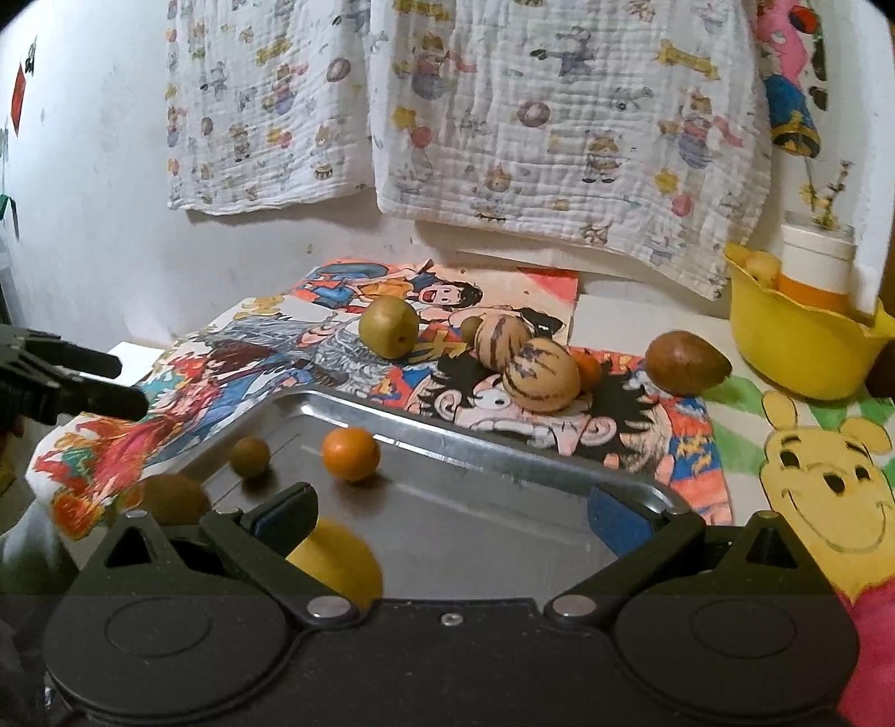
Prompt: Horizontal direction for moving the yellow bowl @ (800,347) to the yellow lemon? (left/right)
Response: left

Prompt: When the yellow bowl @ (800,347) is moved to the metal tray @ (503,464), does it go right or left in the photo?
Response: left

Prompt: Which horizontal direction does the small brown fruit @ (250,456) take toward the green pear in this image, right or left?
Response: right

Prompt: In the photo, is the green pear further right or further left than the kiwi?
Response: right

